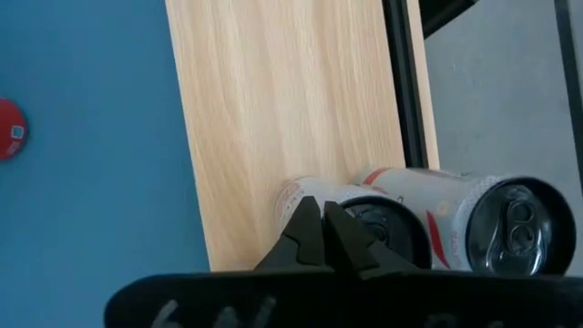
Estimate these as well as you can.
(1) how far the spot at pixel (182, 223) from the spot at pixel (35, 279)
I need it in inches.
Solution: The 3D distance between the spot at pixel (182, 223) and the spot at pixel (35, 279) comes to 5.7 inches.
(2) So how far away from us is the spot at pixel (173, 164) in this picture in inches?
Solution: The camera is separated from the spot at pixel (173, 164) by 11.7 inches.
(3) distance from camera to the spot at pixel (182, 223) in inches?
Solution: The spot at pixel (182, 223) has a depth from the camera of 11.8 inches.
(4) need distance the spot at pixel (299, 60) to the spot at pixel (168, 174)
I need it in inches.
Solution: Going straight from the spot at pixel (299, 60) to the spot at pixel (168, 174) covers 6.7 inches.
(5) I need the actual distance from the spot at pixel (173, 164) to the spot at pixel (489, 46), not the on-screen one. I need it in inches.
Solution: The Euclidean distance from the spot at pixel (173, 164) to the spot at pixel (489, 46) measures 56.7 inches.
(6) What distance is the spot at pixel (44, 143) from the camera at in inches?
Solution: The distance from the camera to the spot at pixel (44, 143) is 11.0 inches.
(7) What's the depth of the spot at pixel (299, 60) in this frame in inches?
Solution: In this image, the depth of the spot at pixel (299, 60) is roughly 10.7 inches.
